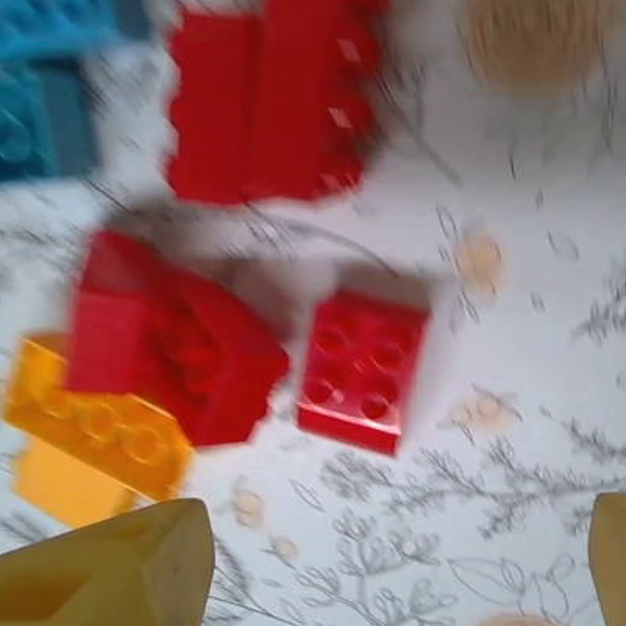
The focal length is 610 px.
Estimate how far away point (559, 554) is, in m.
0.193
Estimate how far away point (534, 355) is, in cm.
18.1
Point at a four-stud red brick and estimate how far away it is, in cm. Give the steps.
Position in the image: (362, 367)
Edge pixels: (341, 441), (376, 296)
Apparent size = √((376 - 341)² + (441 - 296)²) = 149 px
Actual size ≈ 4.4 cm
Depth = focal length × actual size / apparent size = 610 × 4.4 / 149 = 18.0 cm
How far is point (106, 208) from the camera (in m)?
0.195
